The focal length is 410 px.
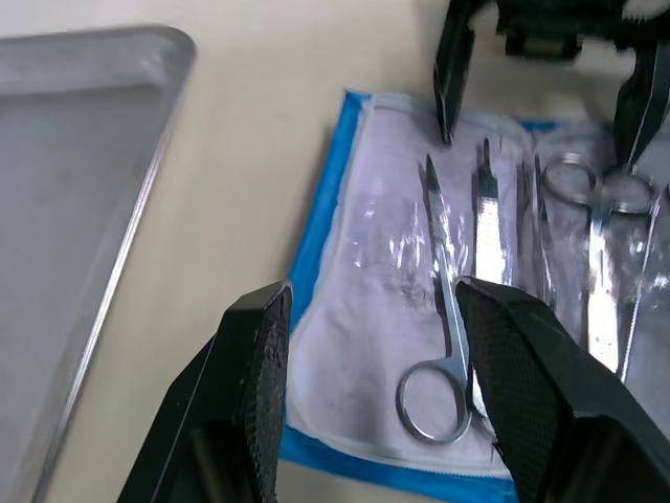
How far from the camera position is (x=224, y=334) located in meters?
0.071

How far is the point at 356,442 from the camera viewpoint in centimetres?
12.2

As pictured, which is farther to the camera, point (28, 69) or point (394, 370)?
point (28, 69)

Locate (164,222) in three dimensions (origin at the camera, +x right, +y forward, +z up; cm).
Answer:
(-8.1, 19.6, 1.3)

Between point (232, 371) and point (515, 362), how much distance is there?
0.153ft

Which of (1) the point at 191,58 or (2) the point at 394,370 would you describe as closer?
(2) the point at 394,370

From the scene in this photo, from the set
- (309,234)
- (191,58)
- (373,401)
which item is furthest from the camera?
(191,58)

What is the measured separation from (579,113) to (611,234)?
0.072 metres

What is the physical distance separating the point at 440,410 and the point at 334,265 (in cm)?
6.0

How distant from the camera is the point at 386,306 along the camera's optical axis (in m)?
0.145

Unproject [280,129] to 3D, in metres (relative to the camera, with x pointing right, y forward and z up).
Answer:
(-0.029, 0.219, 0.064)

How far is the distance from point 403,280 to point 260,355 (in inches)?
3.53

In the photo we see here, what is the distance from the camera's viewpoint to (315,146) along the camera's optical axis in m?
0.208

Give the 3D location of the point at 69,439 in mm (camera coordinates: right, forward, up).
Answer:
(-96, 148, -68)

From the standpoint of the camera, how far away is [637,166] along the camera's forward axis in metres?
0.172

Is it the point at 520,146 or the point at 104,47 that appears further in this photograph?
the point at 104,47

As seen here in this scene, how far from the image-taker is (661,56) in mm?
162

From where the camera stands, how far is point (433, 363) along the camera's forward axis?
134 mm

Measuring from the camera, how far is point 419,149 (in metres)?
0.186

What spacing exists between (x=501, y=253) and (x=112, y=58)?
0.889 feet

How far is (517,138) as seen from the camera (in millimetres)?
189

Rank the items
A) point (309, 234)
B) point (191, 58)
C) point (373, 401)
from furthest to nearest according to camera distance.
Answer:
1. point (191, 58)
2. point (309, 234)
3. point (373, 401)

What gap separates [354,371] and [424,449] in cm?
3.1
